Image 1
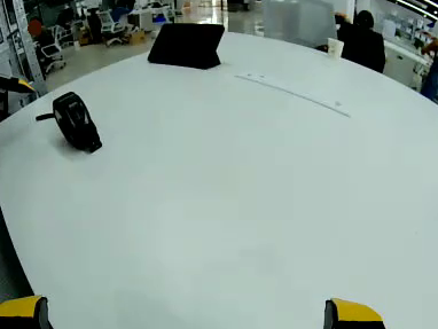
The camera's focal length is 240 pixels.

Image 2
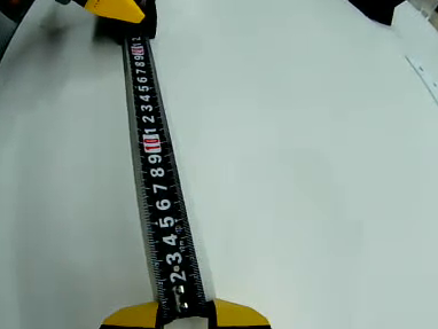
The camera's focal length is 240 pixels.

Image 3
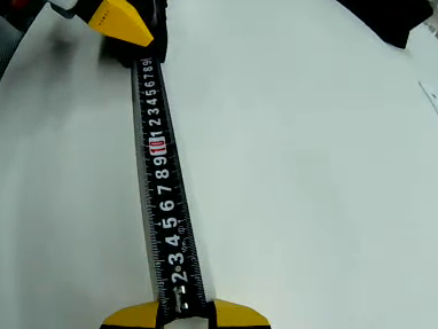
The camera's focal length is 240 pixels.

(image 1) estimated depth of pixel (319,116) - 41 cm
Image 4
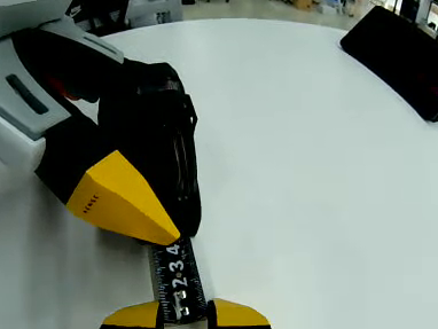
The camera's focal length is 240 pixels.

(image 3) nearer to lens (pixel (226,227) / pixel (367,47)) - pixel (226,227)
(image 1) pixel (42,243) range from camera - 21 cm
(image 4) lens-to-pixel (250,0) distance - 329 cm
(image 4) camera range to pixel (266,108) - 24 cm
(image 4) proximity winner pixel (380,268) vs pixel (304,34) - pixel (380,268)
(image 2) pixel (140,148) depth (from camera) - 13 cm
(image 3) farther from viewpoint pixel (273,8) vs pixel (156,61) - pixel (273,8)
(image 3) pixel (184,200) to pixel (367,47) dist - 33 cm
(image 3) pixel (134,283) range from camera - 12 cm
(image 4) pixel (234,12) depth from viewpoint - 280 cm
